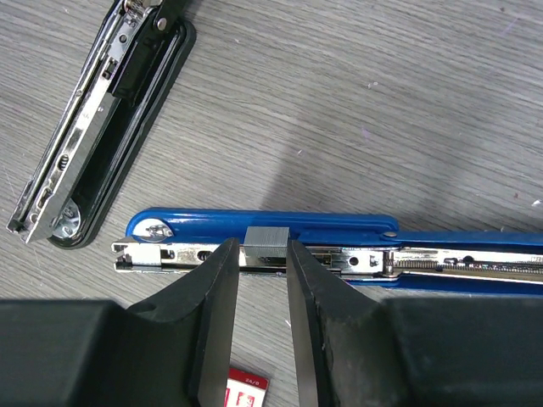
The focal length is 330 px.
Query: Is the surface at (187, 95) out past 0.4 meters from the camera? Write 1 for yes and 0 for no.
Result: 0
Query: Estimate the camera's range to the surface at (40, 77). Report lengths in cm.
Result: 20.2 centimeters.
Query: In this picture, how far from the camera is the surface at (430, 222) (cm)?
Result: 16.5 centimeters.
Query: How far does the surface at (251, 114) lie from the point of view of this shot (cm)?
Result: 17.7 centimeters.
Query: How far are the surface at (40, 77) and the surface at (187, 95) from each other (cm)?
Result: 9.9 centimeters.
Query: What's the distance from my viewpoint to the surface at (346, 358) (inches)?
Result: 2.0 inches.
